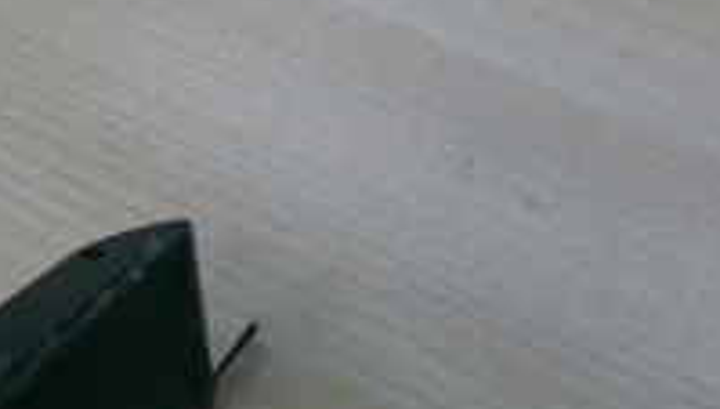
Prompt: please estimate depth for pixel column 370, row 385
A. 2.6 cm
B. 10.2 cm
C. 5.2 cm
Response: B. 10.2 cm

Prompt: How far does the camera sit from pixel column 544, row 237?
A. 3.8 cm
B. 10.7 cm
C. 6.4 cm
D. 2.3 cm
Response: B. 10.7 cm

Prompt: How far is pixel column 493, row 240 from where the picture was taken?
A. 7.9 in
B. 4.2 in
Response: B. 4.2 in

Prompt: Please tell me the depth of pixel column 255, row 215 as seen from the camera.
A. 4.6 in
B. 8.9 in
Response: A. 4.6 in

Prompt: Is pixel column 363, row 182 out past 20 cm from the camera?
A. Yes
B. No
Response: B. No

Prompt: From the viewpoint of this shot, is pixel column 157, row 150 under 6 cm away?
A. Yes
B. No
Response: B. No

